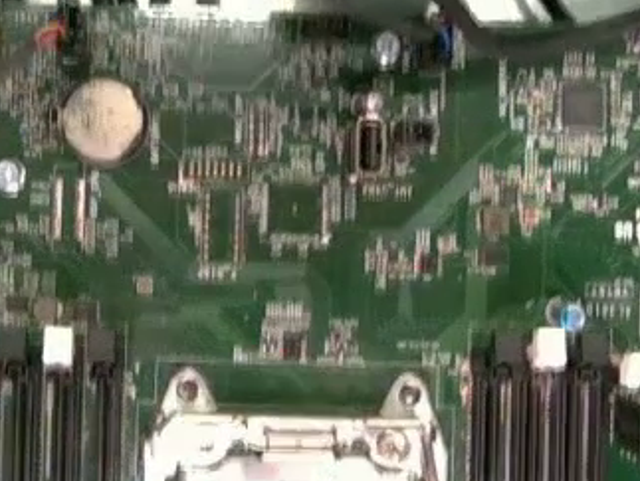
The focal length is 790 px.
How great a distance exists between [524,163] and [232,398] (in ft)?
0.32

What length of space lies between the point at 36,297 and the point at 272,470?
7.3 centimetres

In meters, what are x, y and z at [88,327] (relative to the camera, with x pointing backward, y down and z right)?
(-0.194, 0.022, -0.058)

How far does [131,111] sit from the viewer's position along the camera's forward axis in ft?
0.62

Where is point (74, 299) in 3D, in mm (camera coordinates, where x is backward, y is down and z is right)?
(-194, 15, -62)

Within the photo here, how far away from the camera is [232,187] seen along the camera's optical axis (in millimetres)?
199

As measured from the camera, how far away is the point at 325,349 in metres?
0.20

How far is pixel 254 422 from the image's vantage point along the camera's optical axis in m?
0.19

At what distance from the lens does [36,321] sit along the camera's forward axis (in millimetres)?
193

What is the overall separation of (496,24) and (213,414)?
0.422 feet

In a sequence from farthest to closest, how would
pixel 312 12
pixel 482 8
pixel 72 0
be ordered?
pixel 482 8 → pixel 312 12 → pixel 72 0

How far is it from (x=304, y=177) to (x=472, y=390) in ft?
0.23

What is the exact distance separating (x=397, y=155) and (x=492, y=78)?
3.2 cm

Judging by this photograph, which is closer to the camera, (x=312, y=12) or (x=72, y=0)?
(x=72, y=0)

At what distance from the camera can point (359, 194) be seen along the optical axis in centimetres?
20.3

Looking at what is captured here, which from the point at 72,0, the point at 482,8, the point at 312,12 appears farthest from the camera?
the point at 482,8

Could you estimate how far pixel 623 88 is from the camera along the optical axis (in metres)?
0.21

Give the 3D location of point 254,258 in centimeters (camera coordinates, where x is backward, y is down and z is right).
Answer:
(-20.0, 0.4, -1.7)

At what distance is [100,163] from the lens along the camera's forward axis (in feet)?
0.63

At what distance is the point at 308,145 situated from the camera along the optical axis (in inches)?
7.93

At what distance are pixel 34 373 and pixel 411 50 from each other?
12.5cm
